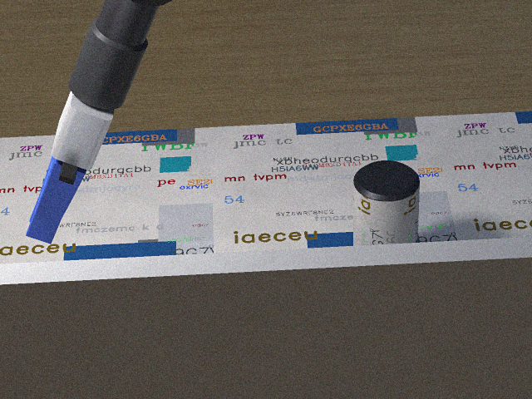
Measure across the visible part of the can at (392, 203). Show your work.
Real size ≈ 6.4 cm
Edges: (353, 203), (418, 203)
Size in the image = 418 − 353 = 65 px
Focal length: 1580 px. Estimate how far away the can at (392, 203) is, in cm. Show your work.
Depth = focal length × real size ÷ size in the image = 1580 × 6.4 ÷ 65 = 155.6 cm
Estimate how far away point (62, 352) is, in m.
1.014
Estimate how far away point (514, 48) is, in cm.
315.9
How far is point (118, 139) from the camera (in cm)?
185.6
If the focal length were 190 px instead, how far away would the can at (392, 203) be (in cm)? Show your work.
Depth = focal length × real size ÷ size in the image = 190 × 6.4 ÷ 65 = 18.7 cm
